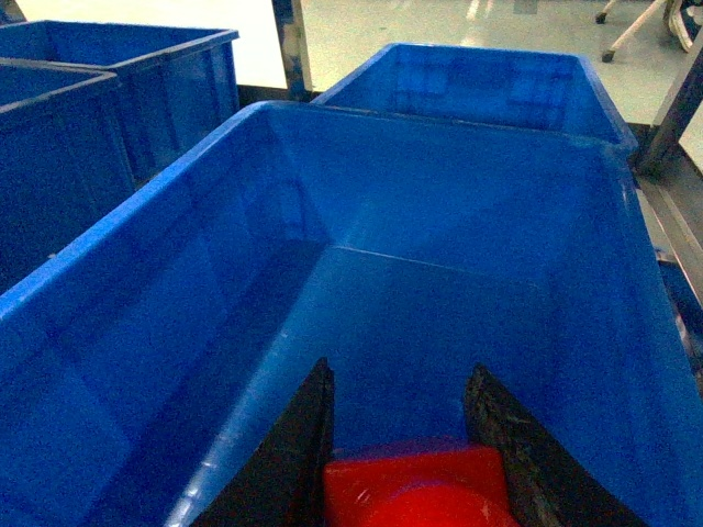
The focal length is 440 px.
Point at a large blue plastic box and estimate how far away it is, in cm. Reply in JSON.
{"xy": [98, 273], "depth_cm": 25.9}
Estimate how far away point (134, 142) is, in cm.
64.8
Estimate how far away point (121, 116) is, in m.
0.611
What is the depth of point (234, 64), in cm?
84.8
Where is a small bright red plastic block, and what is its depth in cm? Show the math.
Pixel: (412, 489)
Endpoints: (324, 486), (505, 486)
Apparent span = 505 − 324 = 181 px
True span ≈ 3.1 cm
Depth = focal length × true span ÷ apparent span = 440 × 3.1 ÷ 181 = 7.5 cm
